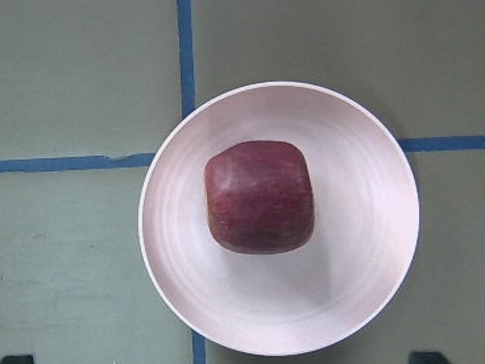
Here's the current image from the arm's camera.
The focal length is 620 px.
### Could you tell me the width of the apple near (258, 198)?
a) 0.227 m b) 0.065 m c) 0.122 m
b

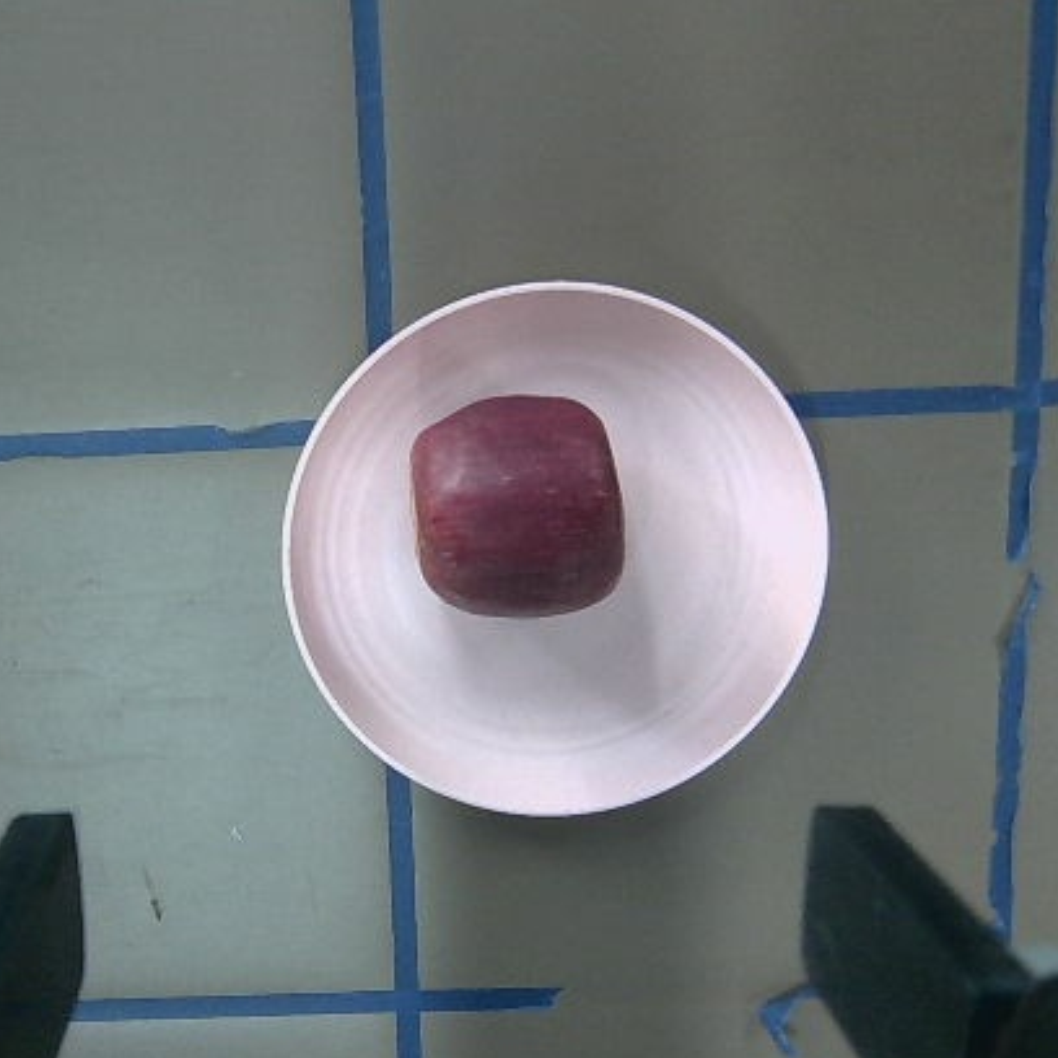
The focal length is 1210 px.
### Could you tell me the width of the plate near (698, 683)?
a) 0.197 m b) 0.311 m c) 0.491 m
a

